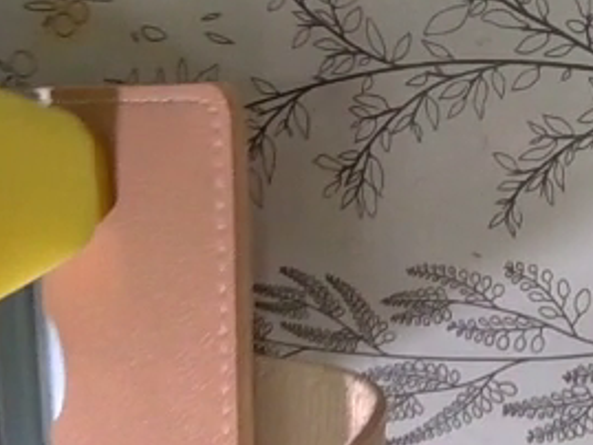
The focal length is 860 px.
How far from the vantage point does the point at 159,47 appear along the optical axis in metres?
0.17

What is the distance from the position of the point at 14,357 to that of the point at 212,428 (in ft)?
0.18

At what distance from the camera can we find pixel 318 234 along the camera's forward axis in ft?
0.55

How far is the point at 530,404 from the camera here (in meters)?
0.16

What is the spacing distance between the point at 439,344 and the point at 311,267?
1.14 inches

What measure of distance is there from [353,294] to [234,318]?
0.04m

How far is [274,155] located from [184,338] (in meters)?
0.05

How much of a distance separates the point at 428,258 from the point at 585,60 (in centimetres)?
4.6

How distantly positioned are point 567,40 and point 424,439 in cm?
8.0

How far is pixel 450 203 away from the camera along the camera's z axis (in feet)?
0.52

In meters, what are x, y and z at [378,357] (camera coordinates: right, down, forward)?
(0.016, 0.026, 0.168)

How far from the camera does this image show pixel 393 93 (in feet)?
0.52

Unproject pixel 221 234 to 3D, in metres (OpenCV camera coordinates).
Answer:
(-0.011, 0.002, 0.130)

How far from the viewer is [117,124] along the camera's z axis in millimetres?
133

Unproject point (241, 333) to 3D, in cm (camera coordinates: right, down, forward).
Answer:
(-0.8, 1.7, 13.5)

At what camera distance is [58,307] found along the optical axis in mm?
147

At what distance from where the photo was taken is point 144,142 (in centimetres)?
13.1

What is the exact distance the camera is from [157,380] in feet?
0.46
